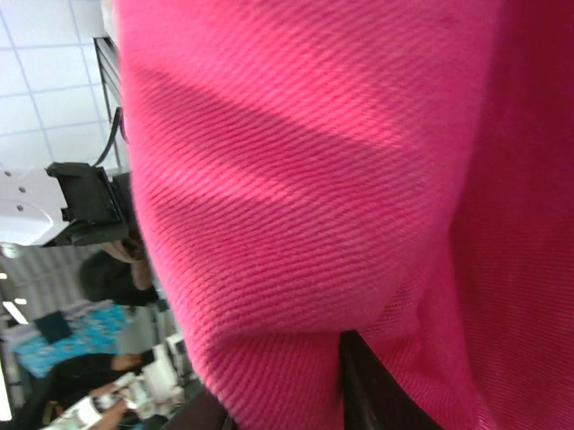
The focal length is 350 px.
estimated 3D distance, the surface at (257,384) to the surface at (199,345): 14 millimetres
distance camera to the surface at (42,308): 3108 millimetres
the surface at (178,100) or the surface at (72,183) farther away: The surface at (72,183)
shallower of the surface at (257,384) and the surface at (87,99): The surface at (257,384)
